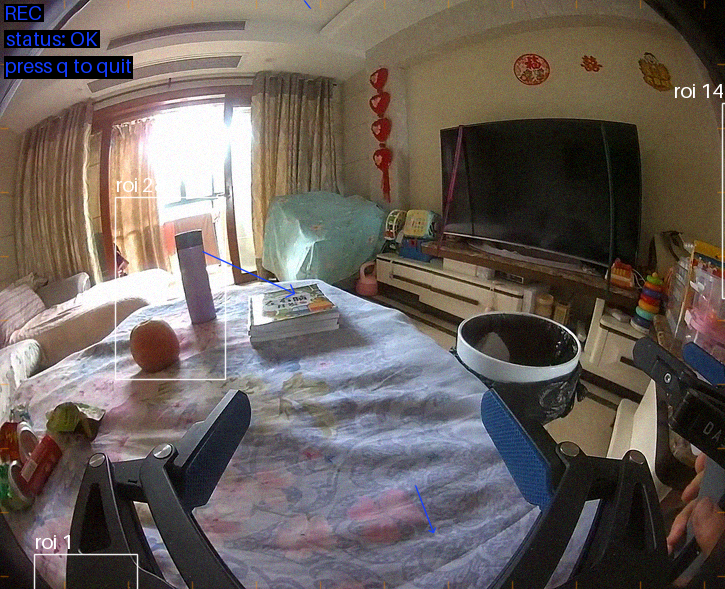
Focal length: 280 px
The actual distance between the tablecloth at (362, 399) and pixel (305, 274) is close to 70.7 inches.
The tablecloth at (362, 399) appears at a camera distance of 12.2 inches.
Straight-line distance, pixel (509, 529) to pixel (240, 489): 8.5 inches.
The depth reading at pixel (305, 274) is 79.3 inches.
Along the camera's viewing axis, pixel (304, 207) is 88.8 inches out.
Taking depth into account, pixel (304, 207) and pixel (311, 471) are 91.7 inches apart.
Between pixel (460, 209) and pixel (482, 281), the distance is 20.4 inches.
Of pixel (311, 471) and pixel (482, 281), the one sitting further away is pixel (482, 281).
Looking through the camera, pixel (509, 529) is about 5.4 inches away.
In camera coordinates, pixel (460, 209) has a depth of 63.3 inches.
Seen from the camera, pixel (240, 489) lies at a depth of 7.5 inches.
